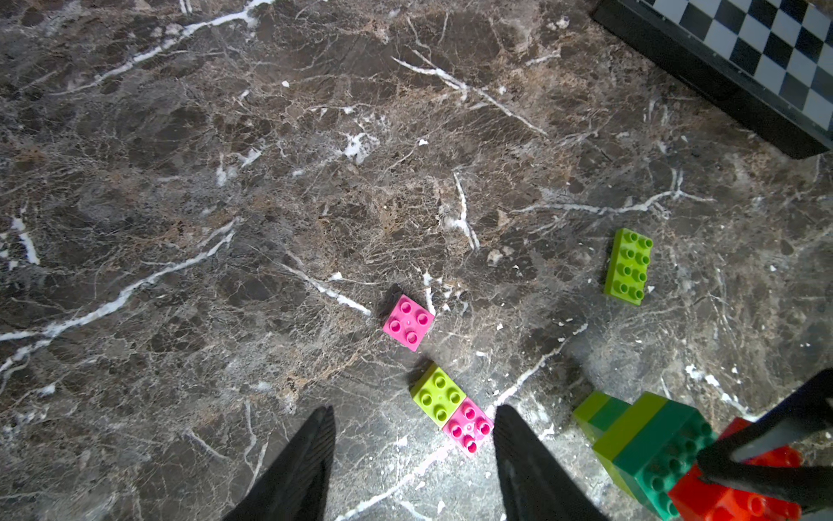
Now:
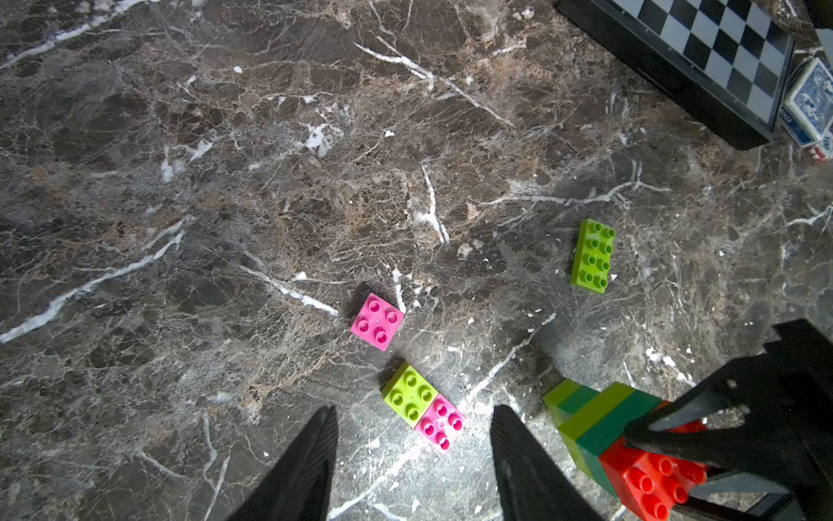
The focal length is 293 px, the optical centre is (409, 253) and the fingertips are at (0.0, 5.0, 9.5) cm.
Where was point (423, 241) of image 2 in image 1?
[454, 246]
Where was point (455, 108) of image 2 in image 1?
[487, 117]
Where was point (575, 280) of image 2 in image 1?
[609, 290]
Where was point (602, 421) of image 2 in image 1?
[637, 439]
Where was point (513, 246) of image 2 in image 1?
[544, 254]
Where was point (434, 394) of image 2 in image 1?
[462, 397]
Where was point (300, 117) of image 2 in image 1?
[340, 127]
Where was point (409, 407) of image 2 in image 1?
[437, 408]
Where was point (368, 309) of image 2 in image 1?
[399, 310]
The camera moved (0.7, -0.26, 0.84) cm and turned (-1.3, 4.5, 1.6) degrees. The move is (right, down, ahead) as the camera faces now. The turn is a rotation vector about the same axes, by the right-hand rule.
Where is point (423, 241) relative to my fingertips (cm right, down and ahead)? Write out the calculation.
Match in image 1: (454, 246)
Lens distortion: small
Corrected for the turn = (454, 246) rotated by (1.3, -4.5, -1.6) degrees = (430, 239)
Shift in x = 430 - 423 = 7 px, too small to triangulate
Depth ≈ 26.3 cm
Right of the camera = (x - centre x) · depth / focal length = (423 - 409) · 26.3 / 293 = 1.3 cm
Down from the camera = (y - centre y) · depth / focal length = (241 - 253) · 26.3 / 293 = -1.1 cm
Offset = (right, down, depth) - fingertips = (1.3, -1.1, 26.3) - (0.0, 5.0, 9.5) = (1.3, -6.1, 16.8) cm
Is that point where the fingertips would close? no
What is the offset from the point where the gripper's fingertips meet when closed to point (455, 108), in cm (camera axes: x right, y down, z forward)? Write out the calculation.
Match in image 1: (487, 117)
Lens distortion: small
Corrected for the turn = (487, 117) rotated by (1.3, -4.5, -1.6) degrees = (460, 109)
Shift in x = 460 - 455 = 5 px, too small to triangulate
Depth ≈ 28.6 cm
Right of the camera ≈ 4.5 cm
Down from the camera ≈ -13.2 cm
Offset = (right, down, depth) - fingertips = (4.5, -13.2, 28.6) - (0.0, 5.0, 9.5) = (4.5, -18.2, 19.1) cm
Is that point where the fingertips would close? no
